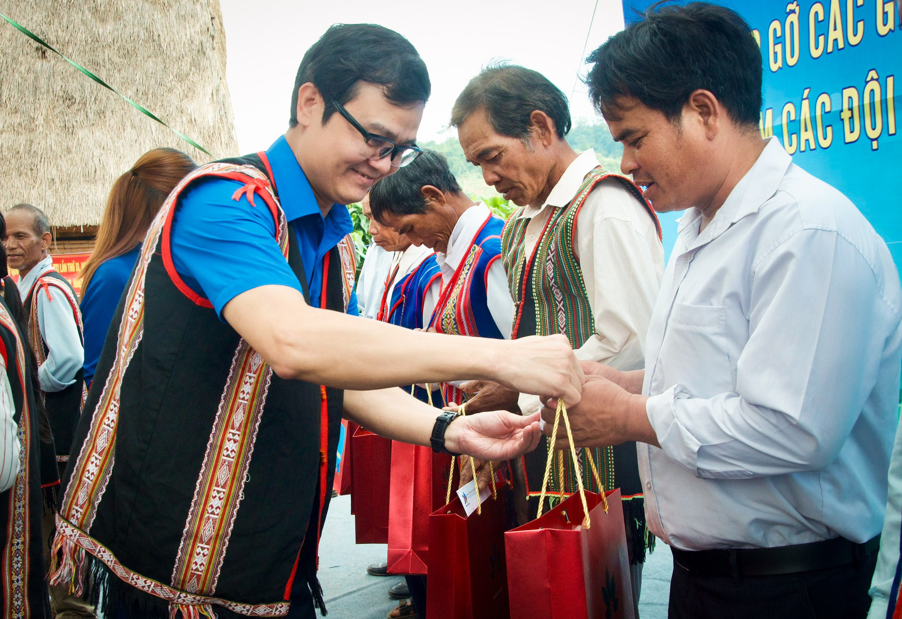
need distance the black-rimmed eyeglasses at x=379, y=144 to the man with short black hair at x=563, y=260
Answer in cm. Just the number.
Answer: 44.3
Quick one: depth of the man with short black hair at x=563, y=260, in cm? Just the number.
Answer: 148.2
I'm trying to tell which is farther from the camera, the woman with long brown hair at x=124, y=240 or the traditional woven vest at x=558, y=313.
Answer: woman with long brown hair
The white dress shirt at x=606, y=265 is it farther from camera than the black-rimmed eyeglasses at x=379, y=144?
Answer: Yep.
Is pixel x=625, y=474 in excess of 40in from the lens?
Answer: Yep.
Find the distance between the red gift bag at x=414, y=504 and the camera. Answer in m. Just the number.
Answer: 1.594
